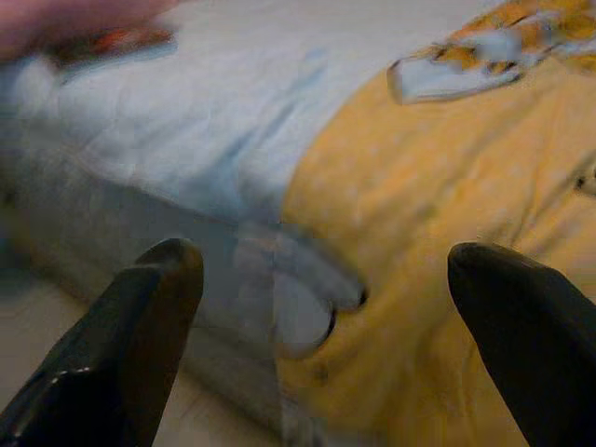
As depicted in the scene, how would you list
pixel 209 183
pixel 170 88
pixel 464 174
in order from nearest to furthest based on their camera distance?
pixel 464 174, pixel 209 183, pixel 170 88

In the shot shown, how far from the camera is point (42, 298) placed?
0.953 metres

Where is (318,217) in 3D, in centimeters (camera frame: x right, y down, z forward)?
(1.6, -0.2, 29.5)

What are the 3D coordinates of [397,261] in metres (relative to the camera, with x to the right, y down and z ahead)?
(0.068, 0.028, 0.257)

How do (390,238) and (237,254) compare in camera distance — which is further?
(237,254)

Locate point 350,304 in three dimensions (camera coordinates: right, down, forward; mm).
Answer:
(38, 62, 275)

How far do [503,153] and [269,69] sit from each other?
330 millimetres

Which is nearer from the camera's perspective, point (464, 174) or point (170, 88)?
point (464, 174)

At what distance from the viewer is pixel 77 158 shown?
51.8 cm

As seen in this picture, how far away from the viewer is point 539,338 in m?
0.068

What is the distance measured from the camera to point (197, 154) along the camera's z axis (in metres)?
0.377

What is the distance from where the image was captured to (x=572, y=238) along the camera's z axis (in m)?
0.214

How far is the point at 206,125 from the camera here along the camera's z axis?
1.308 ft

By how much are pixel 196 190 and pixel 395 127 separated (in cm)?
19.6

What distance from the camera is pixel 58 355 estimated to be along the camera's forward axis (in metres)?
0.057

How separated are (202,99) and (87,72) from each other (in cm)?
23.6

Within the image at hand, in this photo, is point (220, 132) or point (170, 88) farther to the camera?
point (170, 88)

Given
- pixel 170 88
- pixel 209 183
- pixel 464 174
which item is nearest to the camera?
pixel 464 174

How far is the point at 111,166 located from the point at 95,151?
43 millimetres

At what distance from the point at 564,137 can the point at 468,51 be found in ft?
0.816

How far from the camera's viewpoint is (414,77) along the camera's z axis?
40.5 centimetres

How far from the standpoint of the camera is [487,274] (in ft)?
0.275

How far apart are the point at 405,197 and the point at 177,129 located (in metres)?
0.267
